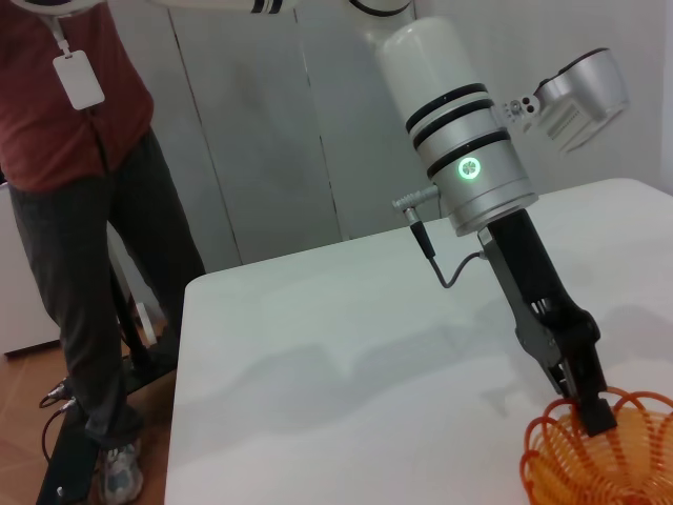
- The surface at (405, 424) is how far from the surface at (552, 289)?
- ~18 cm
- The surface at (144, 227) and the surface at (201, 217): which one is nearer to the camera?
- The surface at (144, 227)
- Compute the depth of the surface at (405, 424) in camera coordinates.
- ~50 cm
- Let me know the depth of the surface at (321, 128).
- ~216 cm
